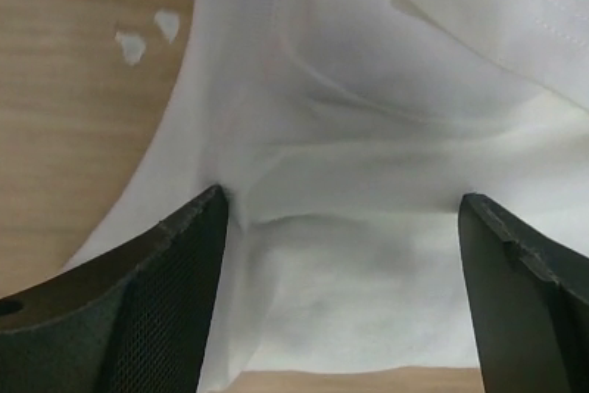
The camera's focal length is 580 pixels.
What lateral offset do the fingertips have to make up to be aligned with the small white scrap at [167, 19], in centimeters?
left: 4.2 centimeters
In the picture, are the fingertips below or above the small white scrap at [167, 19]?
below
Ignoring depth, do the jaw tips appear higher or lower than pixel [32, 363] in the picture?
higher
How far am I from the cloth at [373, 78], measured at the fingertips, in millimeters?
33 millimeters
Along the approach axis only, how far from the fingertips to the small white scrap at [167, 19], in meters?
0.028 meters
